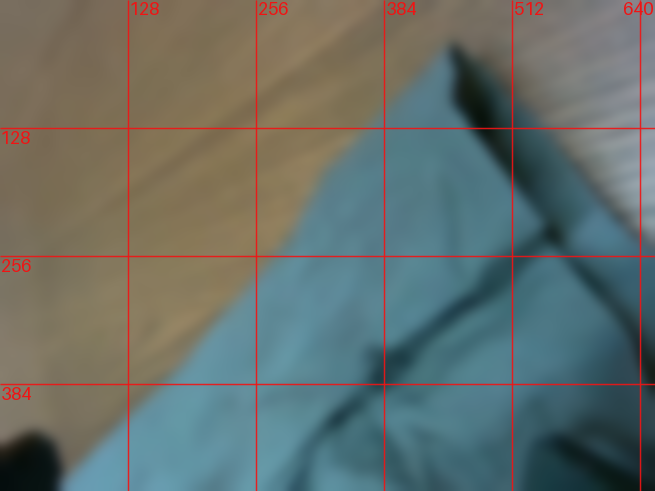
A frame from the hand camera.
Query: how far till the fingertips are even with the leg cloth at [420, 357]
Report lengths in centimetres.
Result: 5.7
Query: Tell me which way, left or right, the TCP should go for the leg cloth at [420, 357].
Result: right
